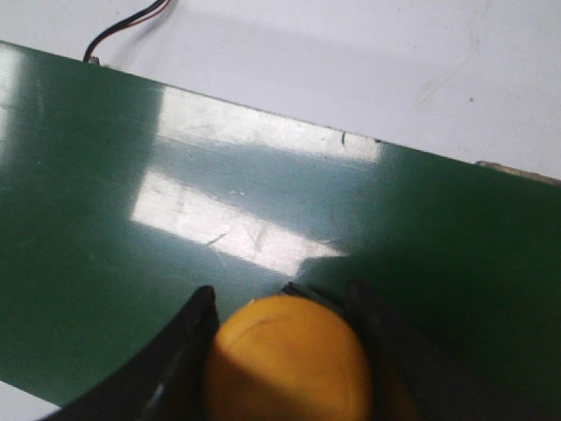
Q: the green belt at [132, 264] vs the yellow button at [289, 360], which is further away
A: The green belt
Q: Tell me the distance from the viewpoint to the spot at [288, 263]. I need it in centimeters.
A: 17.7 cm
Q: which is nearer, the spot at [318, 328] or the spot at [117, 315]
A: The spot at [318, 328]
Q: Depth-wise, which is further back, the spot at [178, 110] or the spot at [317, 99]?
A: The spot at [317, 99]
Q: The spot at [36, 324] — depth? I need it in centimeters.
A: 19.0 cm
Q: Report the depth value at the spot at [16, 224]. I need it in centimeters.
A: 19.9 cm
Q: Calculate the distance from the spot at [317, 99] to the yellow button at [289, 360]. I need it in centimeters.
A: 19.4 cm
